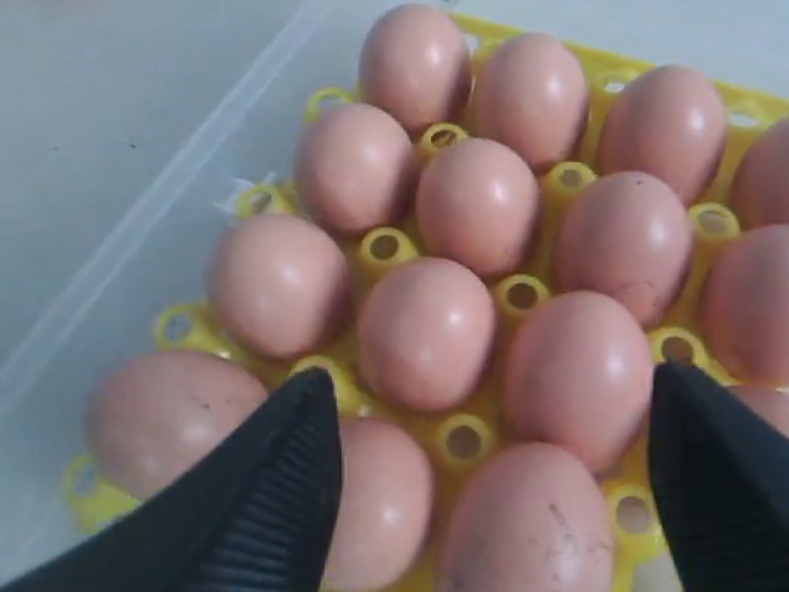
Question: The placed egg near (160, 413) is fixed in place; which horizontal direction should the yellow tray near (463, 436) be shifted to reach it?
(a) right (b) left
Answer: b

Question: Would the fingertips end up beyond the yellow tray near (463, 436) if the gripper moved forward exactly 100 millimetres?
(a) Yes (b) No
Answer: a

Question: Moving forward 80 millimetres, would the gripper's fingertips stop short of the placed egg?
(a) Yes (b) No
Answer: b

